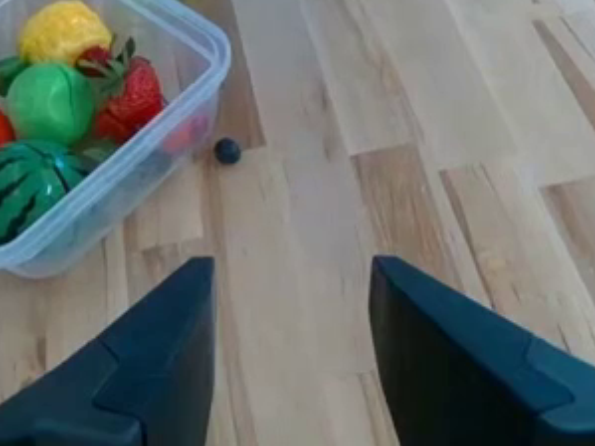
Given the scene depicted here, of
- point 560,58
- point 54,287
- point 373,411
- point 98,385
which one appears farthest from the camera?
point 560,58

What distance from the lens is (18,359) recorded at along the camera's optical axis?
0.33 metres

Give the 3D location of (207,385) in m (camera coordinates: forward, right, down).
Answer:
(0.095, -0.013, 0.023)

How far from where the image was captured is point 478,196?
0.36 metres

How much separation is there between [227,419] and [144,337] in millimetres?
248

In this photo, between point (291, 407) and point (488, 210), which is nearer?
point (291, 407)

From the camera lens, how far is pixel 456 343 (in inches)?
2.99

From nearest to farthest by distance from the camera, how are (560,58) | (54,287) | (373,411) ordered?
1. (373,411)
2. (54,287)
3. (560,58)

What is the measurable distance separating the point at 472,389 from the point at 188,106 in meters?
0.27

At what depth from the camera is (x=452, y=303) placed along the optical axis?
89mm

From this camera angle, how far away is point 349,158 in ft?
1.24

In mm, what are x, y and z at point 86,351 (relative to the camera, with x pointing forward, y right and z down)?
(71, -24, 14)

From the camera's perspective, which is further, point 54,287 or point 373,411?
point 54,287

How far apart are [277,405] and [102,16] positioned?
26.1cm

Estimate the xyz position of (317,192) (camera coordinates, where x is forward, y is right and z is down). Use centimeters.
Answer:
(36.6, 1.0, -1.8)

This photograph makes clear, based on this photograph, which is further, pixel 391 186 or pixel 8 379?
pixel 391 186

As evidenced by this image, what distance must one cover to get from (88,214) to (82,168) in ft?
0.09

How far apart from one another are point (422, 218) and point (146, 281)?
6.00 inches

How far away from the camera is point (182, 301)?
0.09m

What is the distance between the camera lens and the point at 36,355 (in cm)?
32.6

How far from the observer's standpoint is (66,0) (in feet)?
1.31

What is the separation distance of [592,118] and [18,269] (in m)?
0.33

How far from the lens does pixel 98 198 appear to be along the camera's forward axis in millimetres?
298
